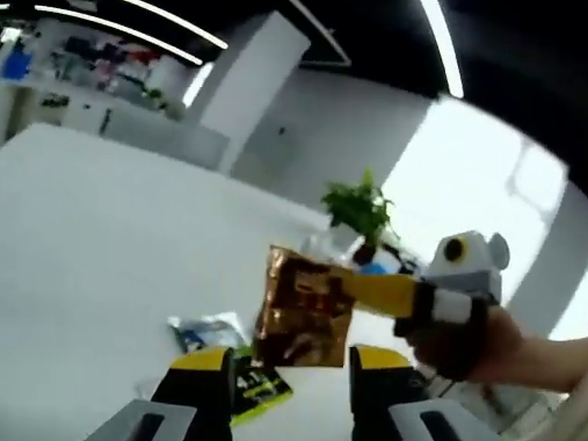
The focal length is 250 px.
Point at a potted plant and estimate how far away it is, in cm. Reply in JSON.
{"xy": [358, 207], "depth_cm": 104.9}
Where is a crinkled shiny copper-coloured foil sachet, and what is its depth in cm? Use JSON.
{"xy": [302, 325], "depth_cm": 12.8}
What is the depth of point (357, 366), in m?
0.09
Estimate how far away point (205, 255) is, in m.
0.48
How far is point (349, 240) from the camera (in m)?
1.05
